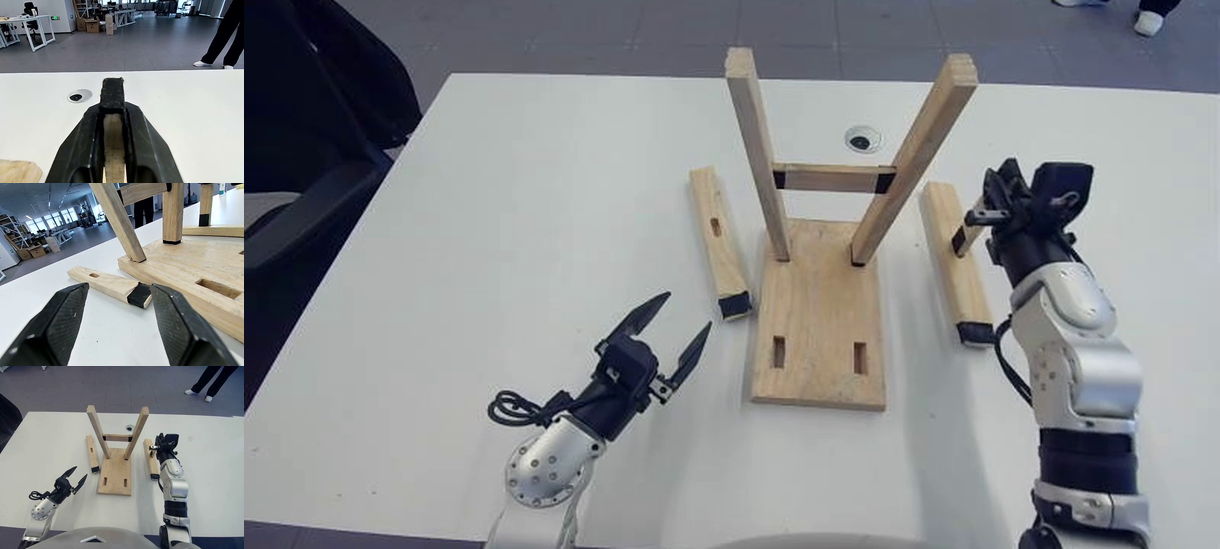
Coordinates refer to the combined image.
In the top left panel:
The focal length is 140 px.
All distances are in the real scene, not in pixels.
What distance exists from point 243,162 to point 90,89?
271 millimetres

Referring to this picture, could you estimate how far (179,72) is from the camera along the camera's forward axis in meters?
0.351

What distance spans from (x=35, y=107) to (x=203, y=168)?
287mm

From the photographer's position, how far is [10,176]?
123 millimetres

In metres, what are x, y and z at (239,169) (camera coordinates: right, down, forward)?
(0.138, 0.092, 0.161)

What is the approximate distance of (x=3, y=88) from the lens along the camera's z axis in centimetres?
30.9

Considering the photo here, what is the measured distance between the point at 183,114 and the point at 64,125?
7.87 inches

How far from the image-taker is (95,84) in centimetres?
31.3

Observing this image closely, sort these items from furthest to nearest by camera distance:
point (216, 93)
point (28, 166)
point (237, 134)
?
point (216, 93), point (237, 134), point (28, 166)

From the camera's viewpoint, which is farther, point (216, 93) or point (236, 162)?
point (216, 93)

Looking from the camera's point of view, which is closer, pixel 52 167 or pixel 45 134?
pixel 52 167

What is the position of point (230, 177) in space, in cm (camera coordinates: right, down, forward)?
(12.3, 9.7, 15.3)

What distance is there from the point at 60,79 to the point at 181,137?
29.2 centimetres

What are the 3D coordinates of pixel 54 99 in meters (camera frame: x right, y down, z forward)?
(-0.139, 0.017, 0.272)

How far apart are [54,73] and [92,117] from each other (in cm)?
33.7

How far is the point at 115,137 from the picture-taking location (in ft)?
0.236

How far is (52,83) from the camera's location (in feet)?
1.052

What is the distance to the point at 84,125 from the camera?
2.62 inches

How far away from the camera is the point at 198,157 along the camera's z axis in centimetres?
17.2

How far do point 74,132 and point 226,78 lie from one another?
371 mm

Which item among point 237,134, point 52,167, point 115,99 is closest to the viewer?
point 52,167

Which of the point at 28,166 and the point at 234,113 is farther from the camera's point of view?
the point at 234,113

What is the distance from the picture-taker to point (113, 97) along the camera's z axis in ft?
0.246
